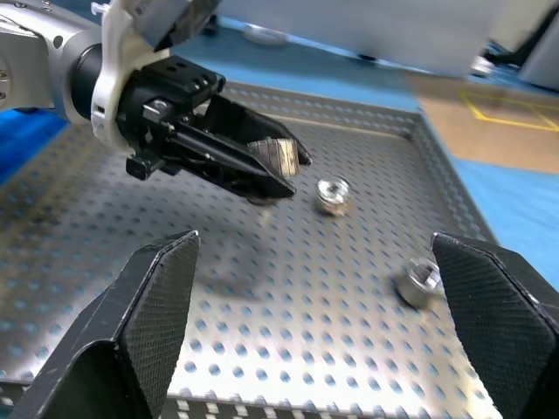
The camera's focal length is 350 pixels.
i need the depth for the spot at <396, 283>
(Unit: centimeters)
29.1
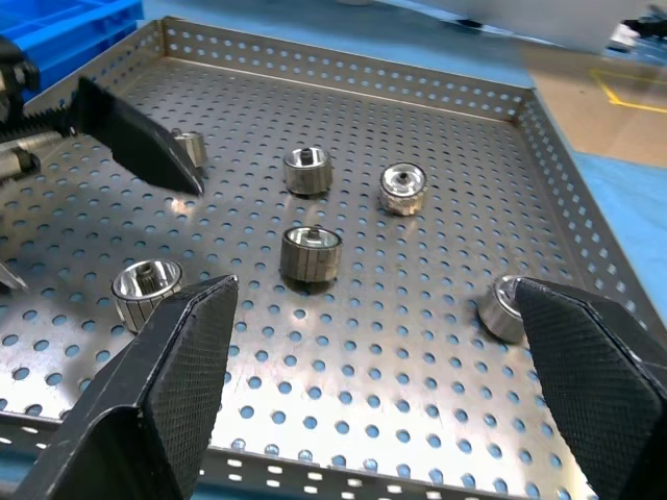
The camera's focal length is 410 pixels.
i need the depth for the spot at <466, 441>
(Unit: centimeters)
19.2
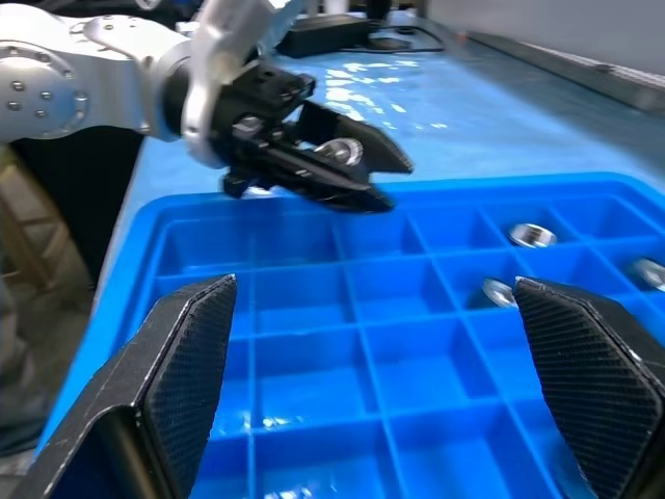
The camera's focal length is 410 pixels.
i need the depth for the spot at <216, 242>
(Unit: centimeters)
25.0
